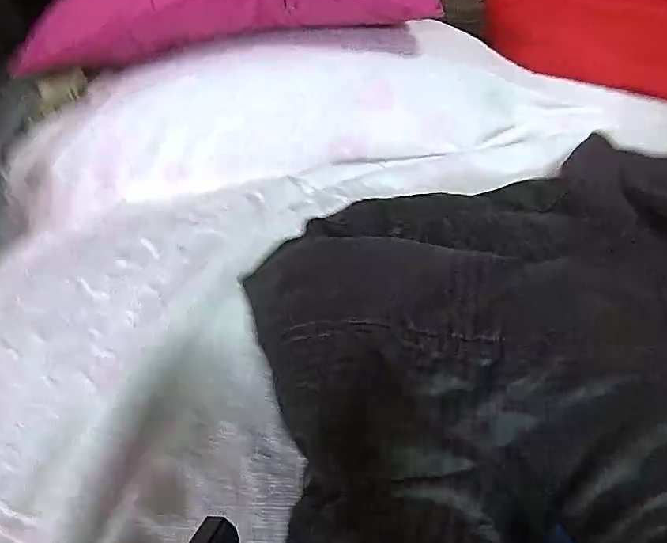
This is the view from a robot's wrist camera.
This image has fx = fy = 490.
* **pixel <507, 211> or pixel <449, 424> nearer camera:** Pixel <449, 424>.
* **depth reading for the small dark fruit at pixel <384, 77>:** Not in frame.
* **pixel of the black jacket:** <589, 422>
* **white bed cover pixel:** <59, 405>
